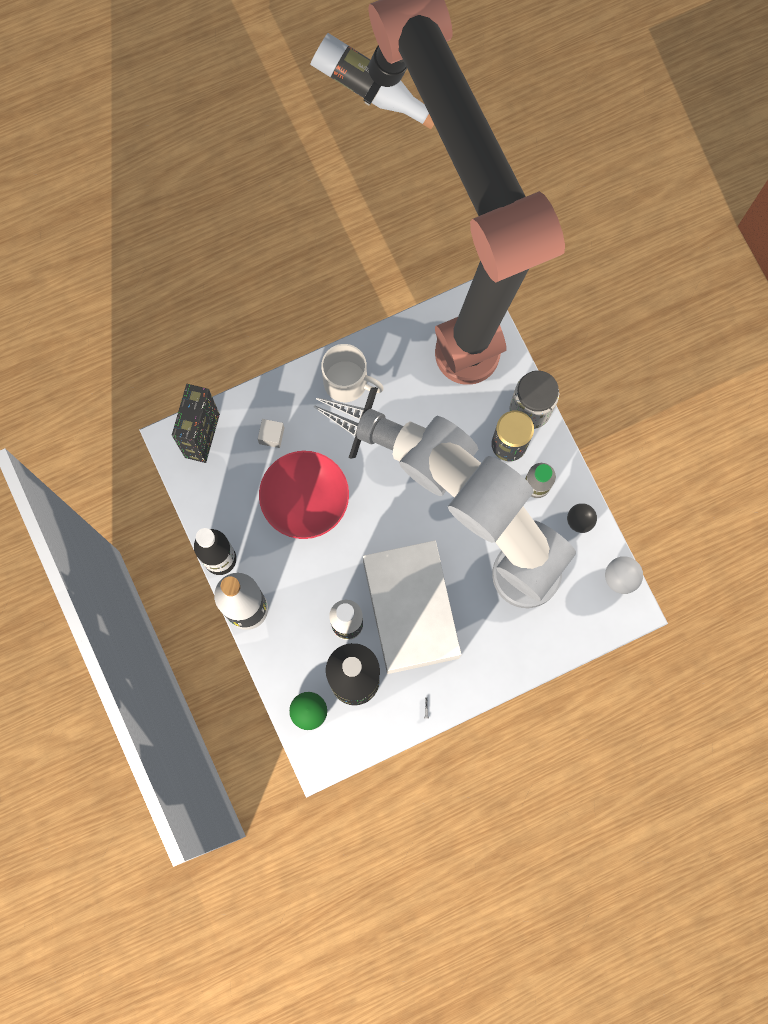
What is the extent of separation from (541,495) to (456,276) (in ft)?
3.945

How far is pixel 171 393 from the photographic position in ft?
11.685

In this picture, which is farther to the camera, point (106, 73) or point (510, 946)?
point (106, 73)

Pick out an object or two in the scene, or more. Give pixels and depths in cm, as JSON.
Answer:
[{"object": "bowl", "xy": [303, 494], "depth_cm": 258.8}, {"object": "bottle", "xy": [346, 619], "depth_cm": 236.9}]

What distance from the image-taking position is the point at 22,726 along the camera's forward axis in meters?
3.405

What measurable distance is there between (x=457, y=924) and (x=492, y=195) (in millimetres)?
1969

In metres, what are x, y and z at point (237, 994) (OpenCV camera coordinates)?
(-0.340, 1.118, 3.292)

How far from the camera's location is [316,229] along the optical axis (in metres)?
3.645

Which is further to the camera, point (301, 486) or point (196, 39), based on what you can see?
point (196, 39)

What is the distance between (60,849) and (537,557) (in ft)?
5.272

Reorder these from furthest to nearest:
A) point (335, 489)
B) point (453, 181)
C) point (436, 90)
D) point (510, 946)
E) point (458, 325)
1. point (453, 181)
2. point (510, 946)
3. point (335, 489)
4. point (458, 325)
5. point (436, 90)

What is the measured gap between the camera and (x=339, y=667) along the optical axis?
2.257 metres

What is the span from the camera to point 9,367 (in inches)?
140.64

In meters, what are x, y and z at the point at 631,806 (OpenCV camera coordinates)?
(0.588, 0.700, 3.377)

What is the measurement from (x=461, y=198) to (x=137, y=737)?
1.845 m

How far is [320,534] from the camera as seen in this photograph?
2536mm

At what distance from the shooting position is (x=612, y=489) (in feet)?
11.552

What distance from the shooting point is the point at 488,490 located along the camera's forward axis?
219.5cm
